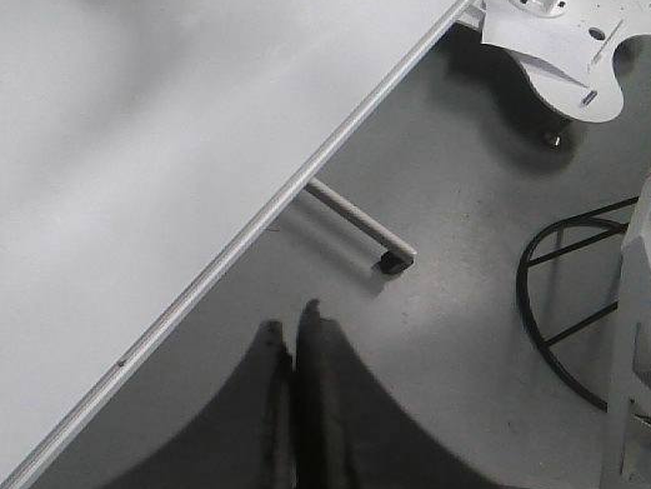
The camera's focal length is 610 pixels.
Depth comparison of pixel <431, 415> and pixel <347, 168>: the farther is pixel <347, 168>.
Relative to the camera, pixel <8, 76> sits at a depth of 29.3 centimeters.
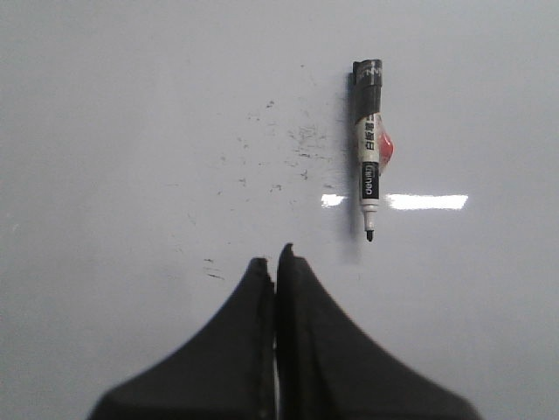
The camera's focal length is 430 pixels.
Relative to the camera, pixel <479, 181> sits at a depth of 34.2 centimeters.
